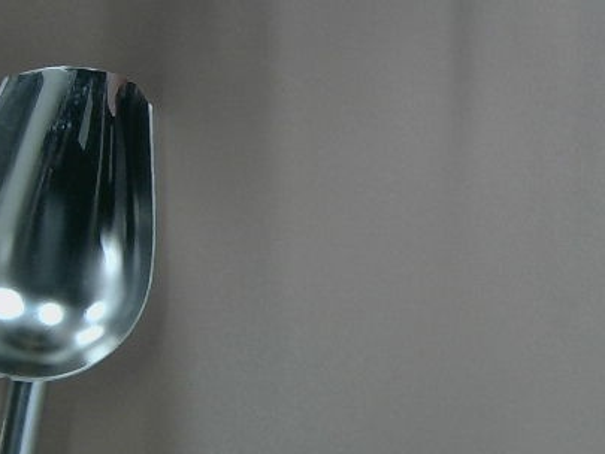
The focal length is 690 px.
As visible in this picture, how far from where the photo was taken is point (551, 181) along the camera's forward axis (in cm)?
36.8

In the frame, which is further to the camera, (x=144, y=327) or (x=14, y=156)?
(x=144, y=327)

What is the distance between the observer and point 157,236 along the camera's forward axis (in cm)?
37.0

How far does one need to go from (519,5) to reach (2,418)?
12.88 inches

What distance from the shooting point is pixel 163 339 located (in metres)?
0.377

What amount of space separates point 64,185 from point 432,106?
0.188m

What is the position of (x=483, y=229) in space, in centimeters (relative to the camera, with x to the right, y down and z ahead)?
(9.9, 0.1, 37.1)

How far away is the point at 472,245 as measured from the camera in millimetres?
372

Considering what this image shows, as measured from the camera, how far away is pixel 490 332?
14.95 inches

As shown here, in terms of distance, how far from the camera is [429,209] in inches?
14.52

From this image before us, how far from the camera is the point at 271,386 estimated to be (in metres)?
0.381

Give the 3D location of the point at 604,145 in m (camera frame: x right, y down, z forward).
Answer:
(0.166, -0.044, 0.366)

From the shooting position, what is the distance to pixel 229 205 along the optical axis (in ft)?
1.202

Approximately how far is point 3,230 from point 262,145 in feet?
0.416

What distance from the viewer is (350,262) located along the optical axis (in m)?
0.372

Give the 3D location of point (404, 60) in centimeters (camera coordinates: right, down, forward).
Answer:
(5.3, -8.8, 35.7)

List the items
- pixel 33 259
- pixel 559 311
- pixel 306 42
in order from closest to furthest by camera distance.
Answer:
pixel 33 259 < pixel 306 42 < pixel 559 311

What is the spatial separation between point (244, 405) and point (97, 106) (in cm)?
17.3

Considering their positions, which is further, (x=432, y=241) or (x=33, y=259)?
(x=432, y=241)

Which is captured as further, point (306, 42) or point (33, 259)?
point (306, 42)

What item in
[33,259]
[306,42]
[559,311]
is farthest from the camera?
[559,311]

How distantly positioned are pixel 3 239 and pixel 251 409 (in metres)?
0.152

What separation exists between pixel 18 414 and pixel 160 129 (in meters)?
0.149
